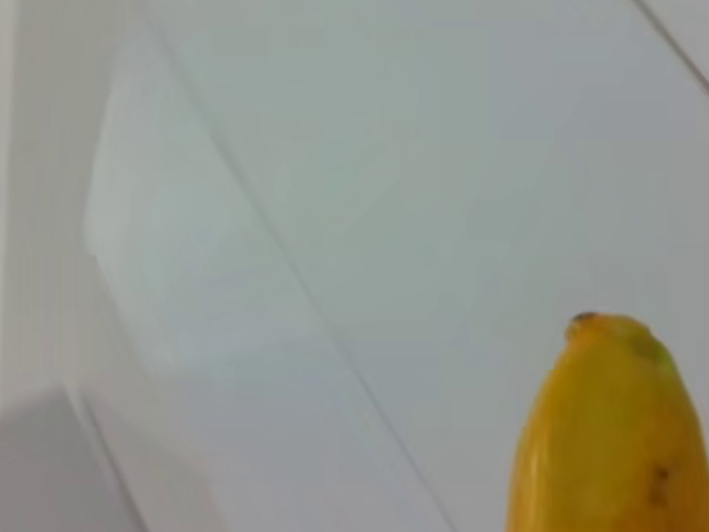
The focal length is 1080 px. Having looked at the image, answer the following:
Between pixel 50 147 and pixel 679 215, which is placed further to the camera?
pixel 50 147

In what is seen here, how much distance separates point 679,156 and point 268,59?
0.31m

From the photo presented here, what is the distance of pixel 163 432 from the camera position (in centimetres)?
106.0

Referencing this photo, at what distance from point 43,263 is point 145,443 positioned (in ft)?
0.82

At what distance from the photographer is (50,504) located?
1282 mm

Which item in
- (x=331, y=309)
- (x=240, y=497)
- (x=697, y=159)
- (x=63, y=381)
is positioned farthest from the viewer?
(x=63, y=381)

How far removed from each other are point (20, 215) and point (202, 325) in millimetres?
436

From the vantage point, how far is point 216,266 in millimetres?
837

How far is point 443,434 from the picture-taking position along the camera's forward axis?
64.4 centimetres

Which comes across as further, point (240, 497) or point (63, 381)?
point (63, 381)

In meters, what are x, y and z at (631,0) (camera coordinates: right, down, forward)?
(0.115, -0.110, 0.449)

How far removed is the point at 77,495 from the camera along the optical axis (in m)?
1.29

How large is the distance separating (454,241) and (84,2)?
18.72 inches

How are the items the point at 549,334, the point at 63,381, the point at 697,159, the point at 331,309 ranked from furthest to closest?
the point at 63,381 > the point at 331,309 > the point at 549,334 > the point at 697,159

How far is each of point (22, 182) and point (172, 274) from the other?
0.37m

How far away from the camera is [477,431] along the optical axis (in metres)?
0.61

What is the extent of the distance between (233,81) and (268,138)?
0.173 feet

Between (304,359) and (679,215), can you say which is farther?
(304,359)

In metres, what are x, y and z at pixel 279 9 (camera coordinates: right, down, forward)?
(-0.046, -0.158, 0.660)

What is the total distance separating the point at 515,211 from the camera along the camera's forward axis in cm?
53.8

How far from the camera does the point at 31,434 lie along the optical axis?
1302 millimetres

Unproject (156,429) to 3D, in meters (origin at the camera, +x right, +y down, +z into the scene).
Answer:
(-0.197, 0.162, 1.078)

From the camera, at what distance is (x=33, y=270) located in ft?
4.13
